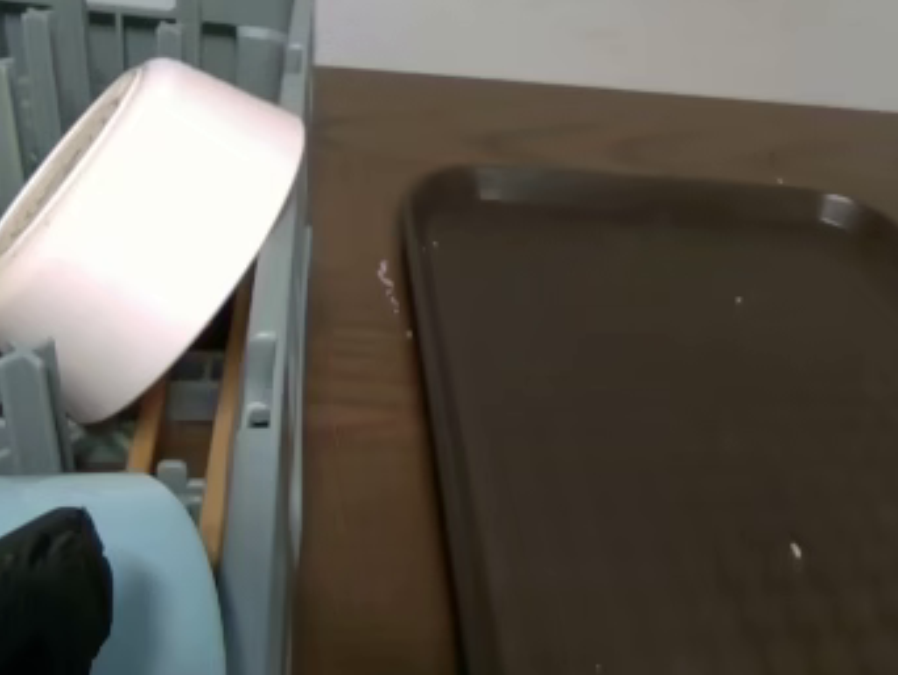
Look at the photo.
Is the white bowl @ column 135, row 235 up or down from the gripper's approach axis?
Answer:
down
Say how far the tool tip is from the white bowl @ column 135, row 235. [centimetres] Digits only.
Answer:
17.3
